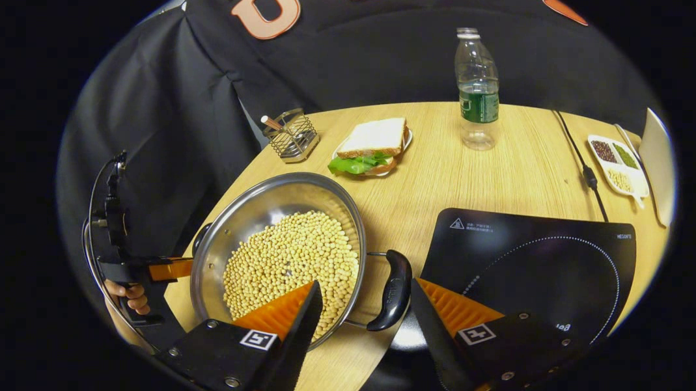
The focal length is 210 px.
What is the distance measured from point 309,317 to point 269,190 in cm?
23.5

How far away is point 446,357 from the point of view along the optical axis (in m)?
0.055

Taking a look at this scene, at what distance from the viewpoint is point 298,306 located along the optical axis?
10.4 centimetres

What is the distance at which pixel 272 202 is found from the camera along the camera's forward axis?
310 millimetres

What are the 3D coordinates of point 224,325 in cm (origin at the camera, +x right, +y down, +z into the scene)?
(-5.6, 6.4, 6.5)

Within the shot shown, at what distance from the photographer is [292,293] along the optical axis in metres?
0.121

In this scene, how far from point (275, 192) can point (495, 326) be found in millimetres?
303

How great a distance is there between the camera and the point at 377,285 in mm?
208

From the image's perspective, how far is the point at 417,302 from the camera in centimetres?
11.8

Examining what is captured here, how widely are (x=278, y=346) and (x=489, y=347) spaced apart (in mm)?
83

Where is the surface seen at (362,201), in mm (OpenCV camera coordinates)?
(20, 9, 302)

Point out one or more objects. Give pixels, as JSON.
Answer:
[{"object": "sandwich", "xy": [369, 145]}, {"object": "divided dish", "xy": [616, 166]}, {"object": "bottle", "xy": [478, 90]}, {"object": "cable", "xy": [590, 177]}, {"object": "wire holder", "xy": [293, 134]}, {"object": "beans", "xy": [290, 263]}]

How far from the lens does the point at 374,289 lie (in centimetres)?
20.6

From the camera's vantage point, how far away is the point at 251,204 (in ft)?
1.017

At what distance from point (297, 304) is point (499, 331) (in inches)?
4.18
